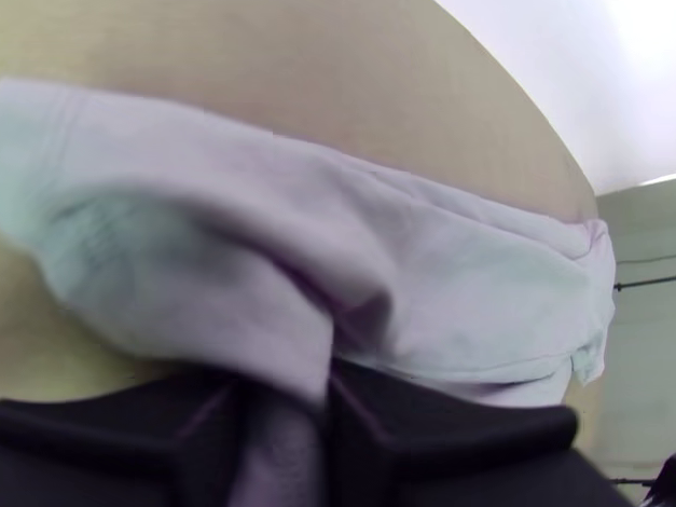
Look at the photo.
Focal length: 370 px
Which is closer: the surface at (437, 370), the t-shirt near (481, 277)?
surface at (437, 370)
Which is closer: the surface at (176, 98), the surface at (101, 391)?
surface at (101, 391)
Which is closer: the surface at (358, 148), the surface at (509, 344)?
surface at (358, 148)
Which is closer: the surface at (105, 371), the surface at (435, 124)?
surface at (105, 371)
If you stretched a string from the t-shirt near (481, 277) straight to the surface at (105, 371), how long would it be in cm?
17.7
